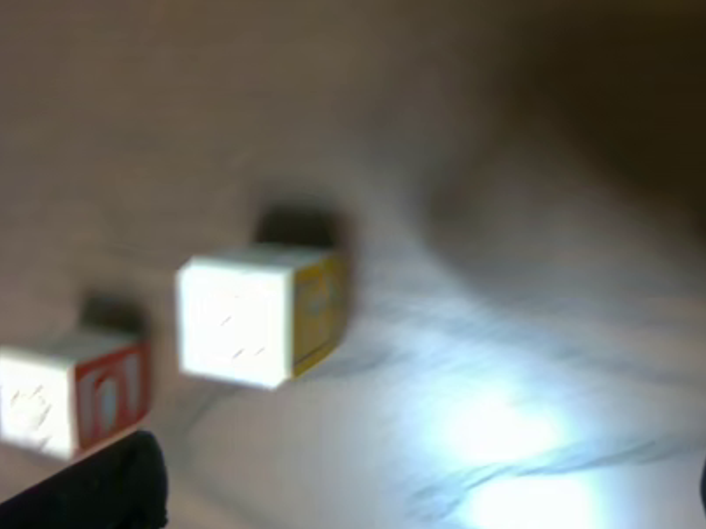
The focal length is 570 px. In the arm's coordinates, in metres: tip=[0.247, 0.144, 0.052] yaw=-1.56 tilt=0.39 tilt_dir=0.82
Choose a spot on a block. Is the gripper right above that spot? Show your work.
Block: at (70, 382)
Where the gripper would land: (495, 365)
Gap right in the picture ≈ -0.121 m
Gap up in the picture ≈ -0.009 m
Picture right, in the arm's axes = (cos(yaw), sin(yaw)) = (cos(-1.56), sin(-1.56)) = (0.011, -1.000)
Picture up, in the arm's axes = (-sin(yaw), cos(yaw)) = (1.000, 0.011)
Move = gap right × picture right + gap up × picture up = -0.121 × (0.011, -1.000) + (-0.009) × (1.000, 0.011) = (-0.010, 0.121) m
Goal = tip + move = (0.247, 0.144) + (-0.010, 0.121) = (0.237, 0.265) m
Distance to move = √((-0.010)² + 0.121²) = 0.121 m
Lined up (within 0.02 m)? 0.121 ≥ 0.02, so no
